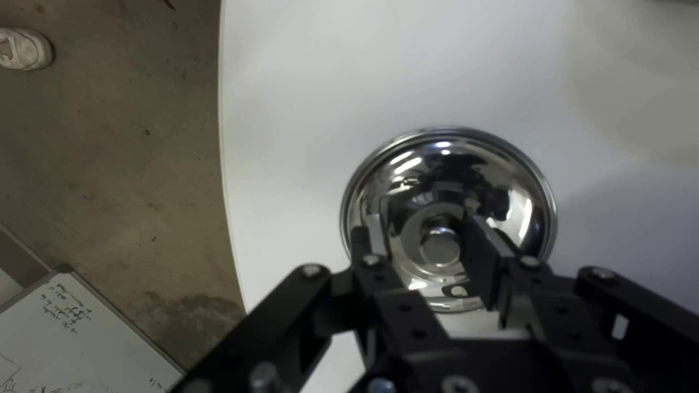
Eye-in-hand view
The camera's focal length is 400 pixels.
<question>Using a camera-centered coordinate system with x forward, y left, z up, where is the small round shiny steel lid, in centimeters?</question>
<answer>[17.4, -4.3, 1.0]</answer>
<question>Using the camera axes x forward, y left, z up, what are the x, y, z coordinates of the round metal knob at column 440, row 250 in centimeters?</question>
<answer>[17.4, -3.9, -2.3]</answer>
